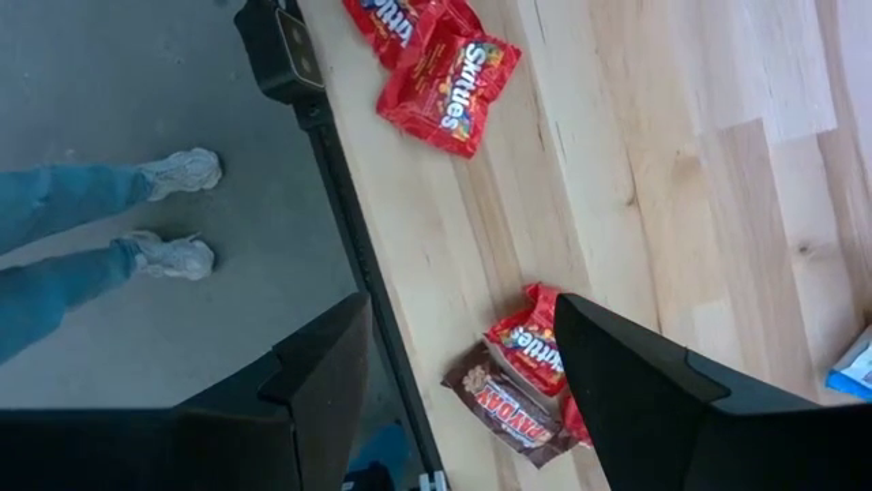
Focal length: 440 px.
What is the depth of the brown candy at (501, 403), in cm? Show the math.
Physical span ≈ 9.5 cm
Edges: (460, 360), (552, 457)
Span in pixels = √((552 − 460)² + (457 − 360)²) = 134 px
Depth = focal length × physical span / span in pixels = 440 × 9.5 / 134 = 31.2 cm
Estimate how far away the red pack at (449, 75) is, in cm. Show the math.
Physical span ≈ 6.6 cm
Edges: (405, 53), (495, 98)
Span in pixels = √((495 − 405)² + (98 − 53)²) = 101 px
Depth = focal length × physical span / span in pixels = 440 × 6.6 / 101 = 28.8 cm
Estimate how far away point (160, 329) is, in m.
1.257
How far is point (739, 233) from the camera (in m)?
0.299
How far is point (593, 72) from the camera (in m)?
0.292
